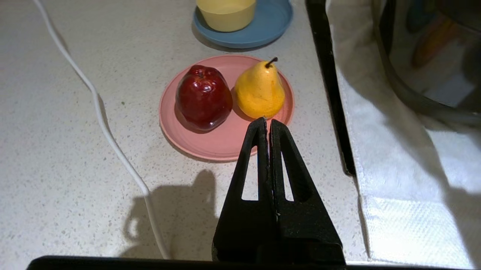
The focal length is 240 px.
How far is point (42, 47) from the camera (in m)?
0.471
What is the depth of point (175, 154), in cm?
33.6
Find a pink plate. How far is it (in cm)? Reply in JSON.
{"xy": [214, 145], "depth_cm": 33.6}
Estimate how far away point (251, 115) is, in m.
0.349
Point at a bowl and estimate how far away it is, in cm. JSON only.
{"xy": [227, 14], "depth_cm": 42.2}
